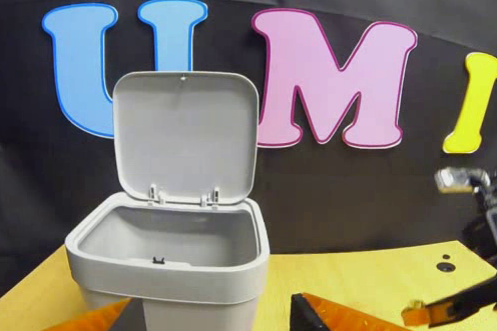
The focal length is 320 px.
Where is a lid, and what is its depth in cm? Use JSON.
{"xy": [186, 112], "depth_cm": 42.9}
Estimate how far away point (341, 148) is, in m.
0.665
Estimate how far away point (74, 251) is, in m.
0.278
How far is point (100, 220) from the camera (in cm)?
37.5
